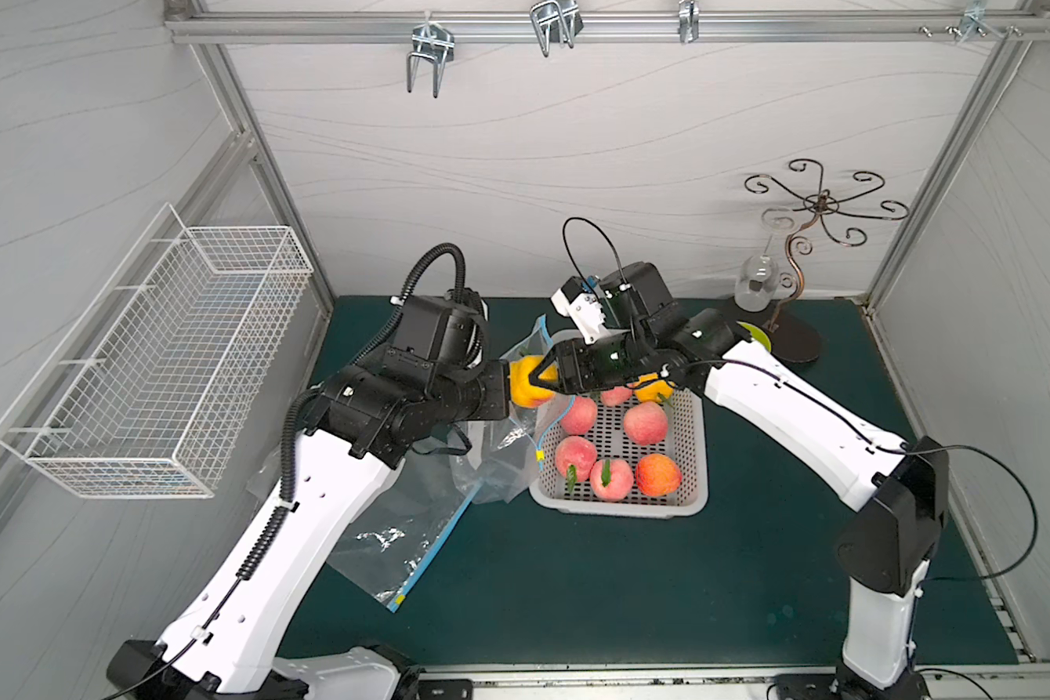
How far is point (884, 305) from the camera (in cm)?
124.8
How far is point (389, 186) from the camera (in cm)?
103.6
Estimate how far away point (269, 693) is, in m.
0.436
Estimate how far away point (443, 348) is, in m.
0.527
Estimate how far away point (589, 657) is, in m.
0.794
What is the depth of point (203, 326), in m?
0.765
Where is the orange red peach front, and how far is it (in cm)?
(657, 475), 90.3 cm
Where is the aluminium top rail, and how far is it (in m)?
(1009, 25), 0.809 m
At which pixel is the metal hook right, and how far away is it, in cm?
(973, 23), 78.0 cm
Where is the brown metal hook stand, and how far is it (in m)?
(792, 339), 1.141 m
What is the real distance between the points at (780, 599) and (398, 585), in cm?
55.7
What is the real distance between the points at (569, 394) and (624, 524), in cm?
32.6
